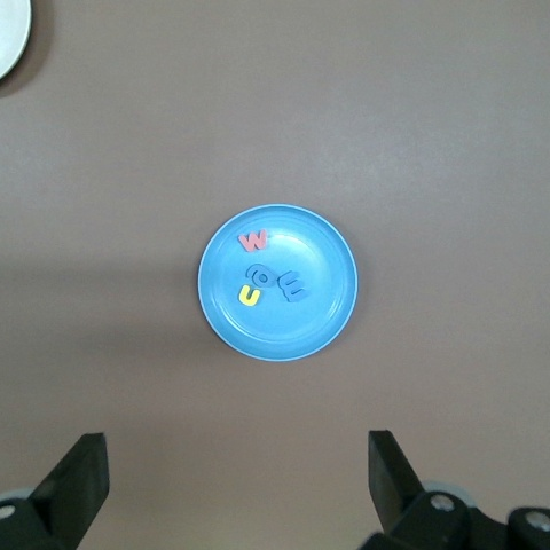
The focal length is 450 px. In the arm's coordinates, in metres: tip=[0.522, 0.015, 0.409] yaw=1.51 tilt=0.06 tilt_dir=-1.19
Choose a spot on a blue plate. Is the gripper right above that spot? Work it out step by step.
Blue plate: pixel (277, 281)
Going straight down, the gripper lands at: (275, 277)
Error right in the image ~ 0.004 m
Error up in the image ~ -0.005 m
Image right, in the arm's axes = (cos(yaw), sin(yaw)) = (cos(1.51), sin(1.51)) = (0.061, 0.998)
Image up, in the arm's axes = (-sin(yaw), cos(yaw)) = (-0.998, 0.061)
Move = error right * image right + error up * image up = 0.004 * (0.061, 0.998) + (-0.005) * (-0.998, 0.061) = (0.005, 0.004) m
Goal = tip + move = (0.522, 0.015) + (0.005, 0.004) = (0.527, 0.019) m
Distance to move = sqrt(0.005**2 + 0.004**2) = 0.006 m
Lined up (within 0.02 m)? 0.006 < 0.02, so yes
